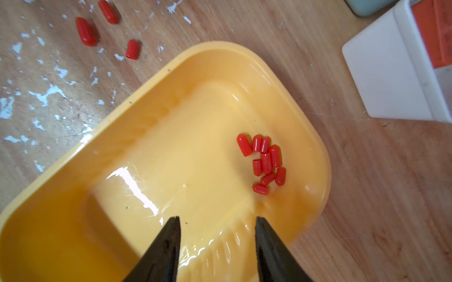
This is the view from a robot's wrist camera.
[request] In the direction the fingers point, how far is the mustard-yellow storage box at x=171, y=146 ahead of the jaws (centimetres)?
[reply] 9.5 cm
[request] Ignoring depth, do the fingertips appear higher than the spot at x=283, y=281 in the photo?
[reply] yes
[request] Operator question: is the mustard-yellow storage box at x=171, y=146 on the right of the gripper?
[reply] no
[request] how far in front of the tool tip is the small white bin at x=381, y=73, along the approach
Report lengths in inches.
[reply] 4.7 in
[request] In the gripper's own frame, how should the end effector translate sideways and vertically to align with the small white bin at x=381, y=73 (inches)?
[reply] 6.7 in right and 2.8 in up
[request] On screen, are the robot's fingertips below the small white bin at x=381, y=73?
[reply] yes
